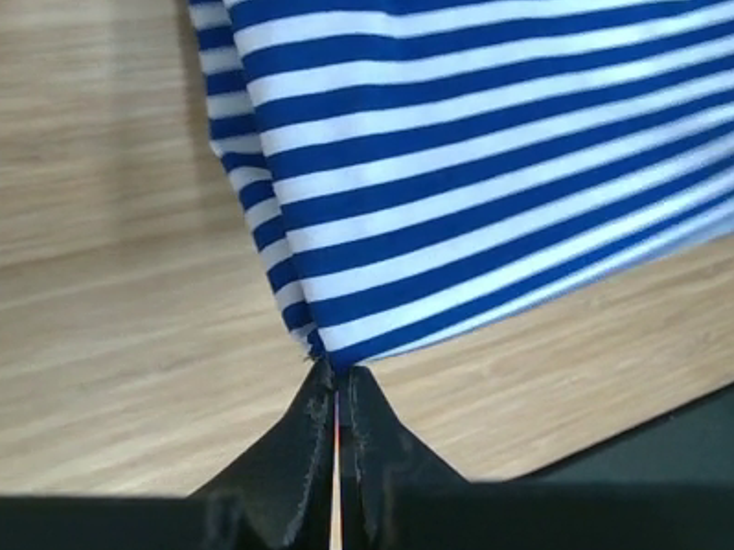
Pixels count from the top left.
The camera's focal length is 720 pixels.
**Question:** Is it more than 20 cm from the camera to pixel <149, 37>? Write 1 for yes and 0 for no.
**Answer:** 0

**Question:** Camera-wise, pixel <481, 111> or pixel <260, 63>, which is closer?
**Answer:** pixel <260, 63>

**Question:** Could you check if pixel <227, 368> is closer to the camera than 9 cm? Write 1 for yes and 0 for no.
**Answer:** 0

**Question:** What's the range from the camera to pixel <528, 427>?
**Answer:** ~27.4 cm

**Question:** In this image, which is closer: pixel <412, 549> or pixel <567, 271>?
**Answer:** pixel <412, 549>

